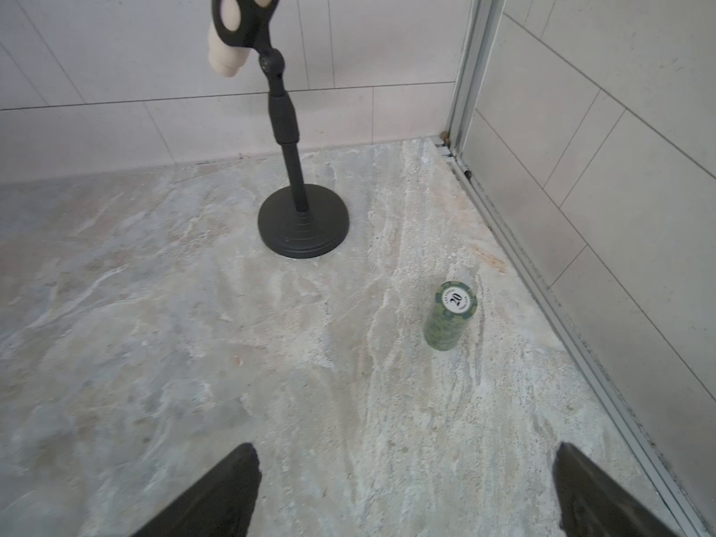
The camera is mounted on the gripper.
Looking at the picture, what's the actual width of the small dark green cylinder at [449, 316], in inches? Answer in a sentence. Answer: A gripper closing on the small dark green cylinder at [449, 316] needs an opening of about 1.3 in.
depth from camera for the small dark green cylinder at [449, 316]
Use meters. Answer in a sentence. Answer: The distance from the camera to the small dark green cylinder at [449, 316] is 0.270 m.
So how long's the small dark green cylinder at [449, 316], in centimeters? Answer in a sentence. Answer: Measured along its longest side, the small dark green cylinder at [449, 316] is about 7.3 cm.
